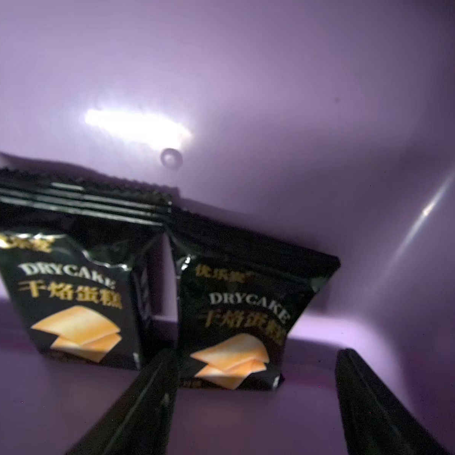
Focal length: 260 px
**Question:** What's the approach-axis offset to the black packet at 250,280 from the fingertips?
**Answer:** I'd say 0.3 inches.

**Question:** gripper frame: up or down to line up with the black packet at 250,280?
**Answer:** Move the gripper up.

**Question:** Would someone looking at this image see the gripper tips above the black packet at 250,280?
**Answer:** No.

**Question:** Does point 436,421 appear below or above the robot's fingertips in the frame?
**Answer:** In the frame, point 436,421 is below the robot's fingertips.

